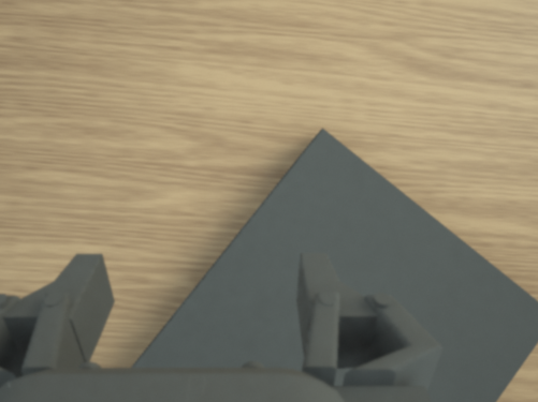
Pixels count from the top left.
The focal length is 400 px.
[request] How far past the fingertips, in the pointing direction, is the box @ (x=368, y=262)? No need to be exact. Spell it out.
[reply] Ten centimetres.
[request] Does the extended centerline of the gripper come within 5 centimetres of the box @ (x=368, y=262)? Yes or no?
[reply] No.
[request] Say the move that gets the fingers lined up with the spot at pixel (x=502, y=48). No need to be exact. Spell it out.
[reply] Twenty centimetres to the right, then four centimetres up.
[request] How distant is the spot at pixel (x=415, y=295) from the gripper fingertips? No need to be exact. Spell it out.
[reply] Seventeen centimetres.
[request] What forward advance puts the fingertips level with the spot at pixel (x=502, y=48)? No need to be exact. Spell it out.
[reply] Twenty centimetres.
